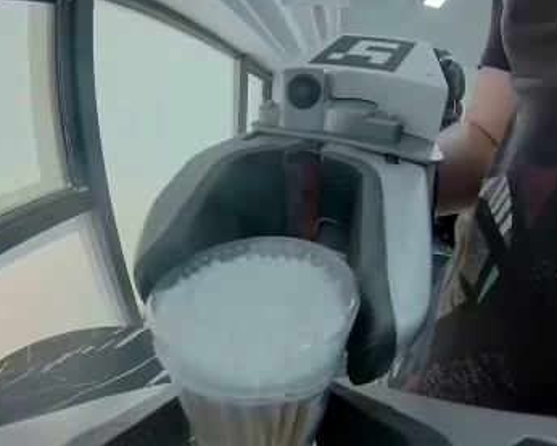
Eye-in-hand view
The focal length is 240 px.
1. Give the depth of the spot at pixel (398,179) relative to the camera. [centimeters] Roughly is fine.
9 centimeters
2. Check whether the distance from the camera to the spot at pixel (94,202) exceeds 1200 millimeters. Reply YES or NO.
NO
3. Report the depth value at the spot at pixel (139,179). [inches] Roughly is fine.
44 inches
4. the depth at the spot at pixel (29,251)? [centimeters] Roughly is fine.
60 centimeters
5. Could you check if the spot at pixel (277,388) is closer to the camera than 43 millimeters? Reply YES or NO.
NO
